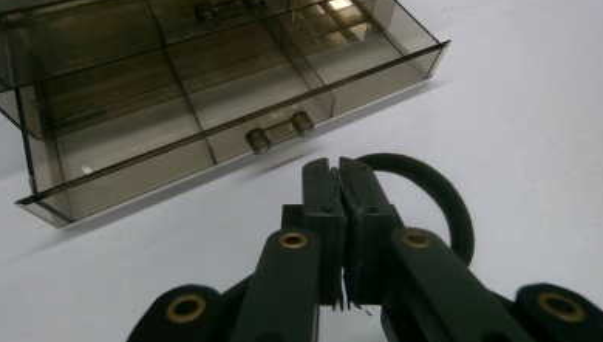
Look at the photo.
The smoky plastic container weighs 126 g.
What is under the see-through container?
A white surface

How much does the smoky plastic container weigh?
It weighs 126 g.

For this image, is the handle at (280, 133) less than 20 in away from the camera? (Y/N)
Y.

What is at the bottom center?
A black gripper

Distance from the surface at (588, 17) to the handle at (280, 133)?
Somewhere around 11.1 in.

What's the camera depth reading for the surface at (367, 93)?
The camera is 7.8 in from the surface at (367, 93).

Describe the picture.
A black gripper with brass-colored rings points toward a smoky, see-through plastic container with compartments on a white surface.

